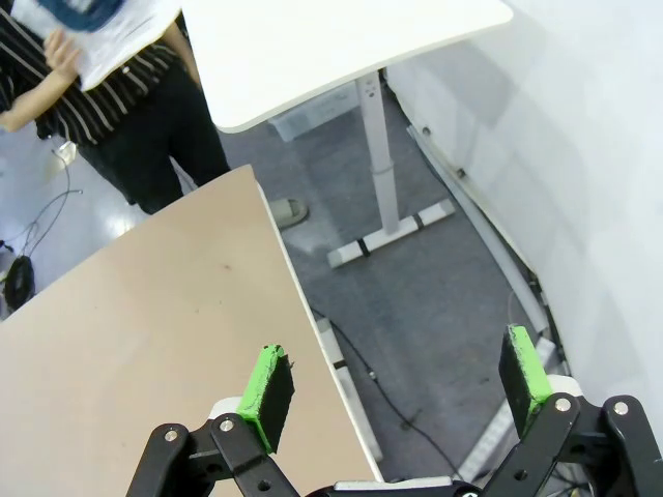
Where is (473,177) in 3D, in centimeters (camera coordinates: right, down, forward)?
(47.9, -27.4, 123.4)

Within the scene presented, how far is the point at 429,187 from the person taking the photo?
4.954 ft

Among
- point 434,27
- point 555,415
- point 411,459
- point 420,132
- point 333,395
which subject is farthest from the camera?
point 420,132

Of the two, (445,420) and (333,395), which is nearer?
(333,395)

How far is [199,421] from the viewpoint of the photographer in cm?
34.7

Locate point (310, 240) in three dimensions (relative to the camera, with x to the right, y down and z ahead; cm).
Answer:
(-10.3, -6.0, 147.0)

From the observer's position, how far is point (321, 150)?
1.66 m

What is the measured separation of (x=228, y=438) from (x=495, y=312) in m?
1.37

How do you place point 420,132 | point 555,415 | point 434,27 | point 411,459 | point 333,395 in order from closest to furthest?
point 555,415, point 333,395, point 434,27, point 411,459, point 420,132

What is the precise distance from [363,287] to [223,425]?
1298mm

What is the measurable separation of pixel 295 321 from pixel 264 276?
6.2cm

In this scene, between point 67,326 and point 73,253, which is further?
point 73,253

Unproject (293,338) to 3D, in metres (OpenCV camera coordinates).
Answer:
(-0.044, 0.084, 0.379)

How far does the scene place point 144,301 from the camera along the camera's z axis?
406mm

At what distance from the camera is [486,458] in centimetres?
106.5

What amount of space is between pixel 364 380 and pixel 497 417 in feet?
1.59

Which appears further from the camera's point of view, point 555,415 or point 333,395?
point 333,395

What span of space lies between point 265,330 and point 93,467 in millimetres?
277

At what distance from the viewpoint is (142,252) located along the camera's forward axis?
1.421ft

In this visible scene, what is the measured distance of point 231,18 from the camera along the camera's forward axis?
62.2 centimetres

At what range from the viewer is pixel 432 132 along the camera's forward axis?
140.7cm

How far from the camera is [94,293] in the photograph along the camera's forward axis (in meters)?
0.41

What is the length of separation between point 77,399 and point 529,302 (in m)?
1.33
